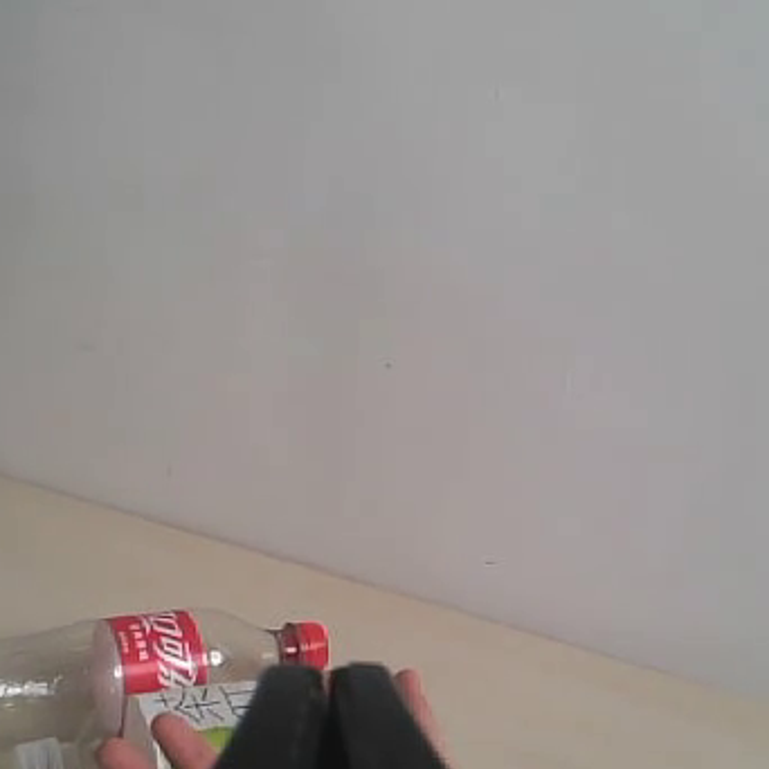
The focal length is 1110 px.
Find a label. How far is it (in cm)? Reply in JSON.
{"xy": [160, 644], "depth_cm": 57.6}
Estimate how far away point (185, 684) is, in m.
0.57
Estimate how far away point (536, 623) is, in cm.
75.9
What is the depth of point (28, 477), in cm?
86.4
